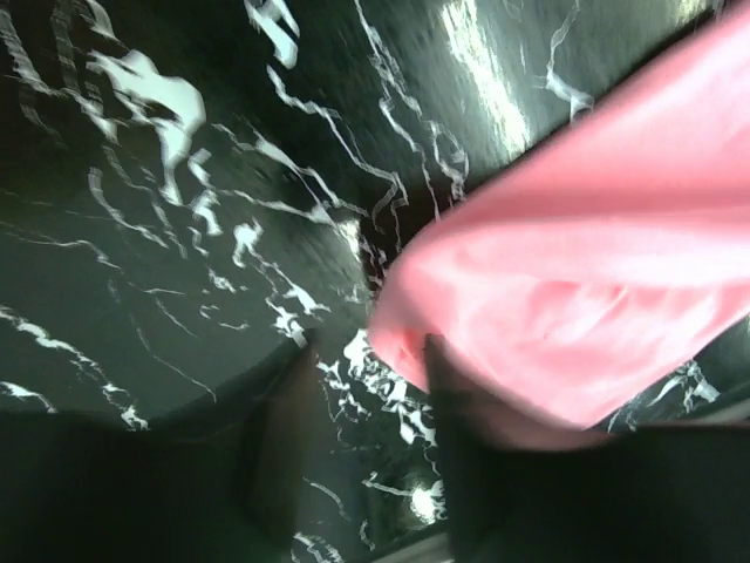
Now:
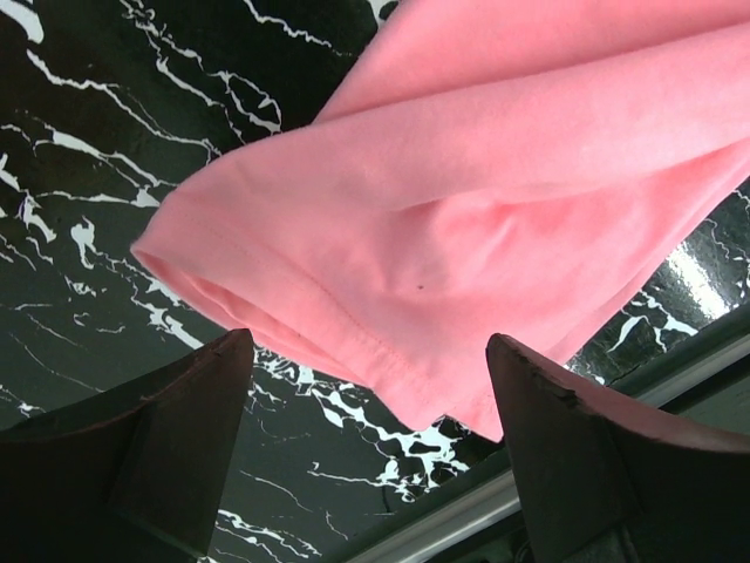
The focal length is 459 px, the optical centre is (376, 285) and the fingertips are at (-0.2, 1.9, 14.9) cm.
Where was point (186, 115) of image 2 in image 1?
[389, 153]
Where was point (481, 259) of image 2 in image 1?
[595, 321]
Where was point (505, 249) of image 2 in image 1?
[614, 316]
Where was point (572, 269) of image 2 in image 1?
[654, 338]
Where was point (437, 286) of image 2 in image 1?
[559, 337]
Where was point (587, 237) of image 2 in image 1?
[672, 316]
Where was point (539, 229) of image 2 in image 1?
[642, 304]
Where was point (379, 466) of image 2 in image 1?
[428, 483]
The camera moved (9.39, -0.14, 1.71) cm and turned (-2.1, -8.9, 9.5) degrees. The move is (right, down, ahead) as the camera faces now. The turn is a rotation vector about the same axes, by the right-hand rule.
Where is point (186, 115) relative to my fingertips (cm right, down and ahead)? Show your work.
Match in image 1: (389, 153)
Lens distortion: small
Without the rotation = (389, 153) rotated by (2.1, 8.9, -9.5) degrees = (437, 126)
Parallax in x = 437 - 186 = 251 px
Pixels from centre = 437 - 376 = 61 px
Depth = (focal length * move right - pixels from centre * move ahead) / parallax = (459 * 9.39 - 61 * 1.71) / 251 = (4310.01 - 104.31) / 251 = 4205.7 / 251 = 16.8 cm
Right of the camera = (x - centre x) * depth / focal length = (186 - 376) * 16.8 / 459 = -7.0 cm
Down from the camera = (y - centre y) * depth / focal length = (115 - 285) * 16.8 / 459 = -6.2 cm
From the fingertips = (right, down, depth) - fingertips = (-7.0, -6.2, 16.8) - (-0.2, 1.9, 14.9) = (-6.8, -8.1, 1.9) cm
Between the fingers? no
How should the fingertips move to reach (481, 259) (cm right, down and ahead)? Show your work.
Match in image 1: (595, 321)
Lens distortion: small
Without the rotation = (595, 321) rotated by (2.1, 8.9, -9.5) degrees = (692, 260)
Parallax in x = 692 - 481 = 211 px
Pixels from centre = 692 - 376 = 316 px
Depth = (focal length * move right - pixels from centre * move ahead) / parallax = (459 * 9.39 - 316 * 1.71) / 211 = (4310.01 - 540.36) / 211 = 3769.65 / 211 = 17.9 cm
Right of the camera = (x - centre x) * depth / focal length = (481 - 376) * 17.9 / 459 = 4.1 cm
Down from the camera = (y - centre y) * depth / focal length = (259 - 285) * 17.9 / 459 = -1.0 cm
From the fingertips = (right, down, depth) - fingertips = (4.1, -1.0, 17.9) - (-0.2, 1.9, 14.9) = (4.3, -2.9, 3.0) cm
Between the fingers? no
